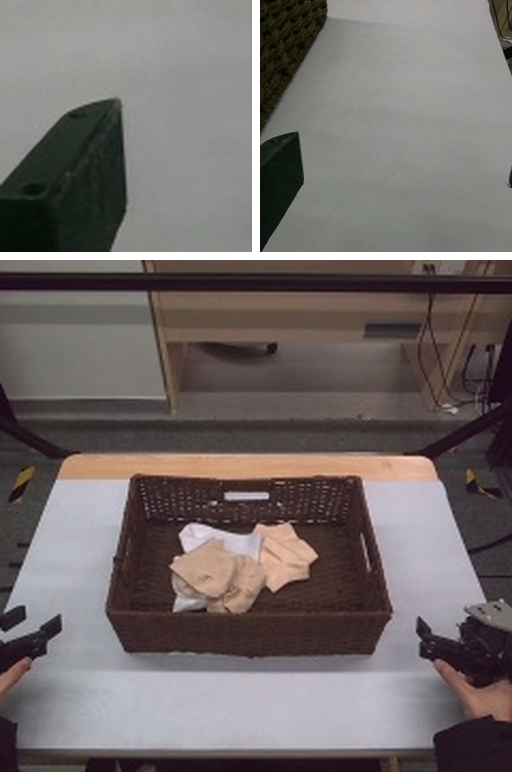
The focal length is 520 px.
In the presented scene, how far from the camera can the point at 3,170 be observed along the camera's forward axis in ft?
0.577

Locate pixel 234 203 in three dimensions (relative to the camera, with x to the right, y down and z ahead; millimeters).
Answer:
(35, 25, 164)

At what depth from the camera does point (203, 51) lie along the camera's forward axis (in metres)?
0.205

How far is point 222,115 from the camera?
0.608 ft

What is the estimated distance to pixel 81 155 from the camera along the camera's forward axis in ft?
0.268

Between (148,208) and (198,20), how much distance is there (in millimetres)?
90

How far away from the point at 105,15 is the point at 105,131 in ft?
0.443

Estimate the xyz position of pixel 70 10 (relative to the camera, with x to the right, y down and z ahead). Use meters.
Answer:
(-0.022, -0.048, 0.221)

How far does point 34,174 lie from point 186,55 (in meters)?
0.137

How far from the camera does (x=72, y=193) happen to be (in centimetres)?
7.6

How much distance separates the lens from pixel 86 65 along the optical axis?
0.664 feet

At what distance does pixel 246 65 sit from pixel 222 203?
0.062 m

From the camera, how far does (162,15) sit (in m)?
0.218

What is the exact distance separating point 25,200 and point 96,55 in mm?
139

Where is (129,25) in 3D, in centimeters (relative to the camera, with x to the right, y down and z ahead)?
(0.2, -4.2, 21.5)

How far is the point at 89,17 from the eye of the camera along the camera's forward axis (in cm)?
21.8

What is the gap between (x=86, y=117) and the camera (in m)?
0.095
